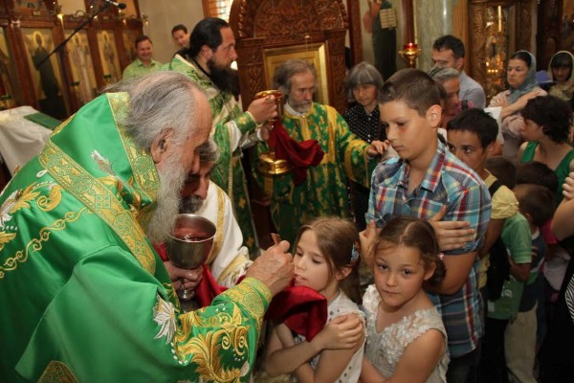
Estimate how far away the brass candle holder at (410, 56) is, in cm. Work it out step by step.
Edge pixels: (409, 42), (409, 67)
True size ≈ 21.1 cm
Apparent size = 67 - 42 = 25 px
Focal length ≈ 490 px
Distance = focal length · true size / apparent size = 490 · 21.1 / 25 = 413.6 cm
